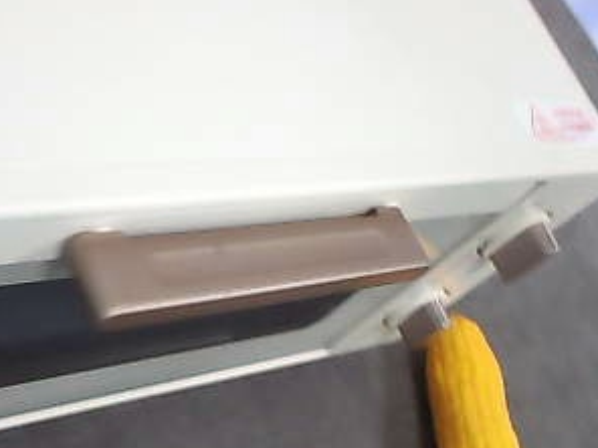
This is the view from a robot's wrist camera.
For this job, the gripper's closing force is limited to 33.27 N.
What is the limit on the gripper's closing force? The closing force is limited to 33.27 N.
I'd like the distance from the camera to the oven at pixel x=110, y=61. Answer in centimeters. 28.5 centimeters
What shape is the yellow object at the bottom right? It is long and rounded, with a blunt, curved end.
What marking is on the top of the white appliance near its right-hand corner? A small pinkish-red label or print
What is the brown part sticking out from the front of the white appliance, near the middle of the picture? It is a handle.
